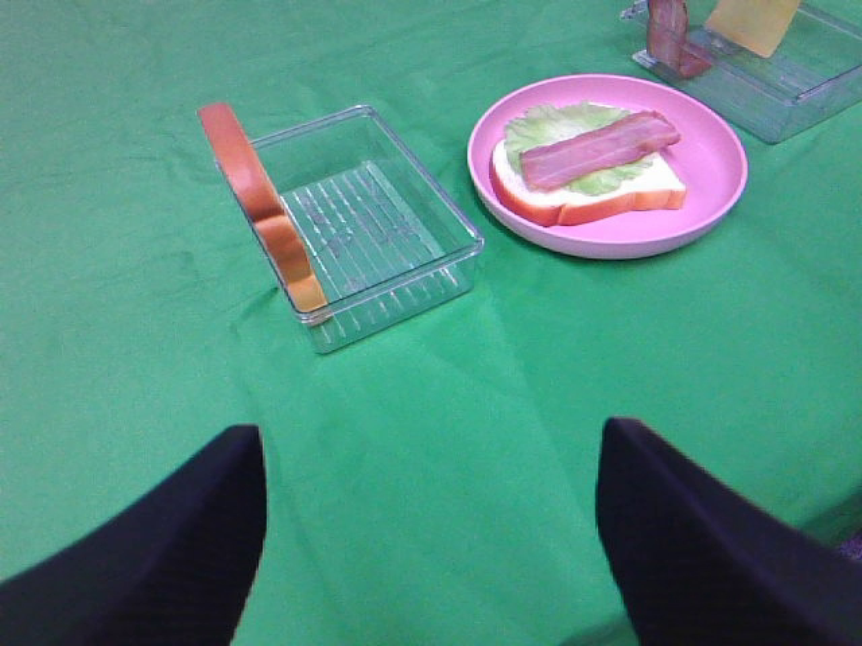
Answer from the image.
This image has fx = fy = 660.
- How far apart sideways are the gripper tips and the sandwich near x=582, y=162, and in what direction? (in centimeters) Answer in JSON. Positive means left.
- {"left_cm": -12.2}
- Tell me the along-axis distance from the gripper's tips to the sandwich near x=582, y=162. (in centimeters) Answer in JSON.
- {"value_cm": 40.1}
